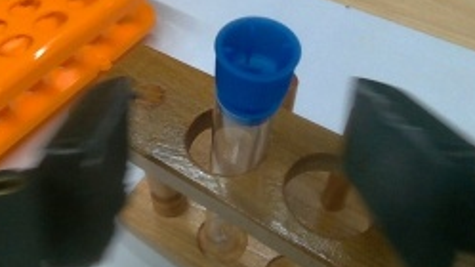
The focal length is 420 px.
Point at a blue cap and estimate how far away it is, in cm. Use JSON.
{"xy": [258, 50], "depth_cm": 8.2}
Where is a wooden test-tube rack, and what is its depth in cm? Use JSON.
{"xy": [317, 266], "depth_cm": 9.3}
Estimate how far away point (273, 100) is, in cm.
8.2
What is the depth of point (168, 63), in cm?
13.3
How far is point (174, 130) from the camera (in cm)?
11.5
